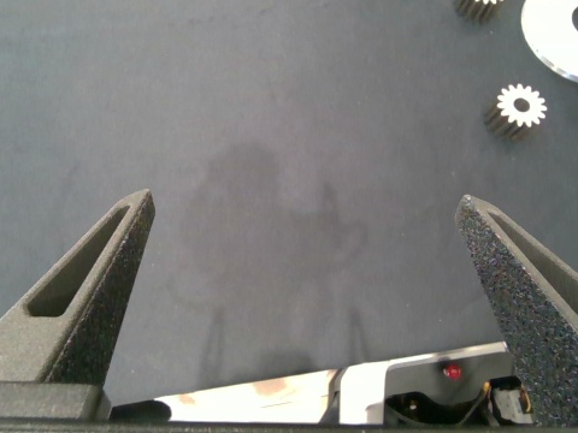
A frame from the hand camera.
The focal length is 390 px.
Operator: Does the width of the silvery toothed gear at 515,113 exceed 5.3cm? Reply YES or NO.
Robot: NO
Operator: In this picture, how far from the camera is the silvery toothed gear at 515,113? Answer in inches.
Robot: Maybe 13.1in.
